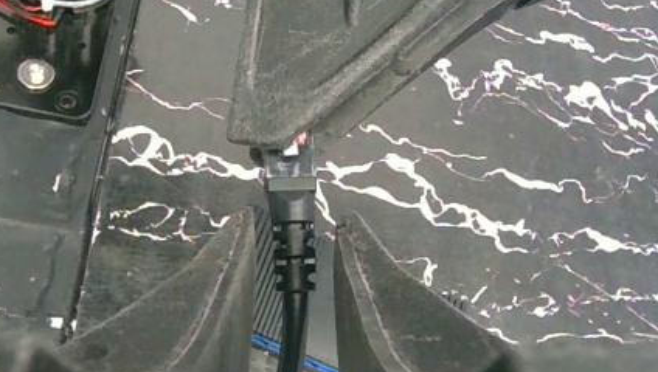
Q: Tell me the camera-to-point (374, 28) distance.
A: 14.5cm.
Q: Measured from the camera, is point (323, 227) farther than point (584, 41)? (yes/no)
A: No.
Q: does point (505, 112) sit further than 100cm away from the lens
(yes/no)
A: No.
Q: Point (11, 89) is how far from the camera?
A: 37.3cm.
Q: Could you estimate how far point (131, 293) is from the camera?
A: 35.8cm.
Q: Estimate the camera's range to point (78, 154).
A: 37.9cm.
